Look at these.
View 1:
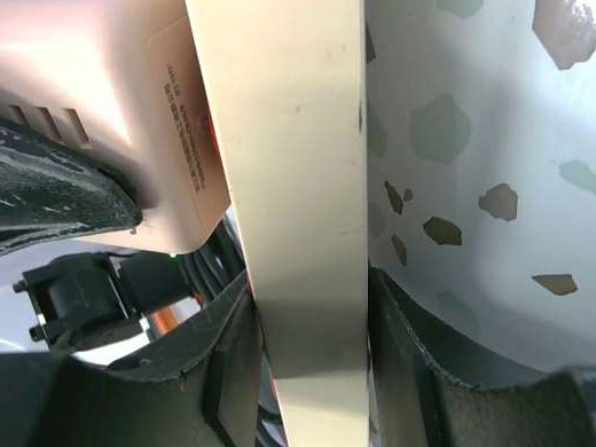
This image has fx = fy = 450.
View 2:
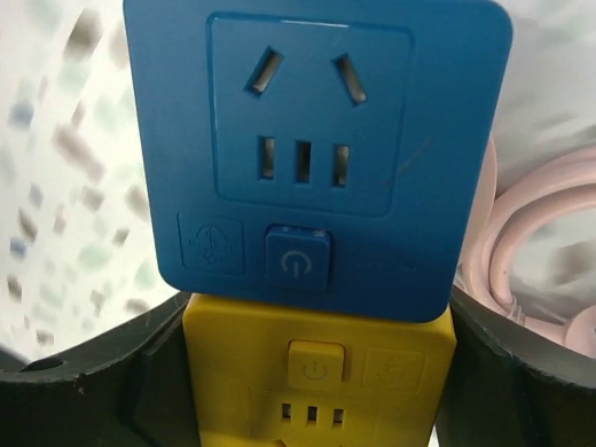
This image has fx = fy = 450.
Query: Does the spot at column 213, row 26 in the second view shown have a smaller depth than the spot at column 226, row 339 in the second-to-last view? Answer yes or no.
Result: yes
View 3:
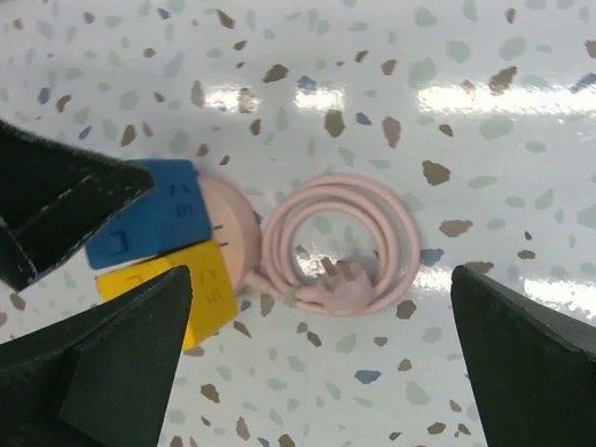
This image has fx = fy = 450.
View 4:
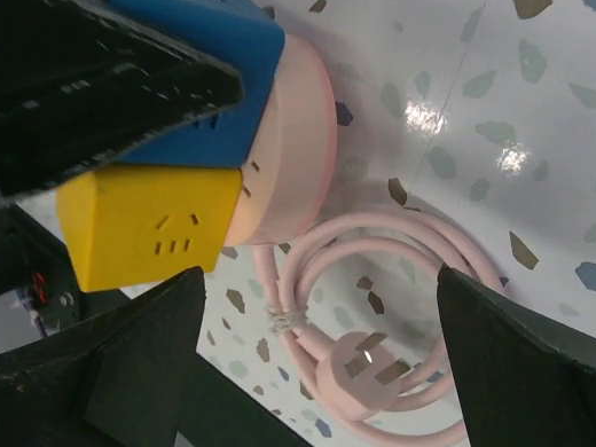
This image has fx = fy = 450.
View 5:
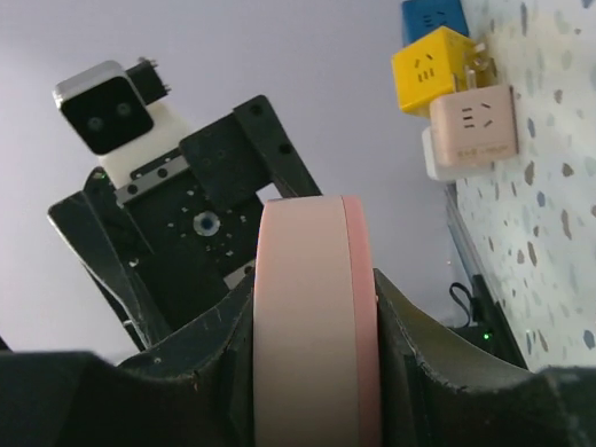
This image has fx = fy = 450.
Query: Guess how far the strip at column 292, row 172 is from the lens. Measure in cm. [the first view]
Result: 9.1cm
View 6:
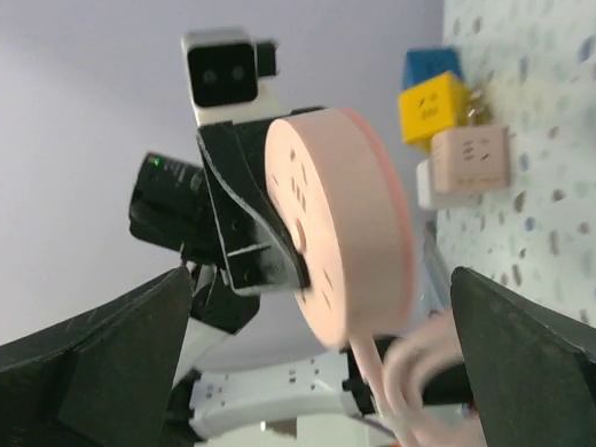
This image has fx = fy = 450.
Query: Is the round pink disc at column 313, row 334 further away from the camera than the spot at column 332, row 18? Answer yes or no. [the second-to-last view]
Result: no
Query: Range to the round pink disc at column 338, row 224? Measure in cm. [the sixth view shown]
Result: 14.7cm
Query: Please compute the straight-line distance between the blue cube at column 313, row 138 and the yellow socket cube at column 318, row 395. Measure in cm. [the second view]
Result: 5.8cm
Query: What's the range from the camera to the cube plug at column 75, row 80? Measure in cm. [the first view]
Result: 8.1cm
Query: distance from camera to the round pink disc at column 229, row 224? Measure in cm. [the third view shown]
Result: 32.2cm
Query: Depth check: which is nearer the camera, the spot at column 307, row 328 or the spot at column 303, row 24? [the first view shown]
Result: the spot at column 303, row 24
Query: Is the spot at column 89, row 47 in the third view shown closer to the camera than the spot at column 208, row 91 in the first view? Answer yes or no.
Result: no
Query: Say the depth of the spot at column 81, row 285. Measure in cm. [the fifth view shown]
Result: 86.4cm
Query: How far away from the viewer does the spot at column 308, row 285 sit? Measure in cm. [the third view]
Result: 33.6cm
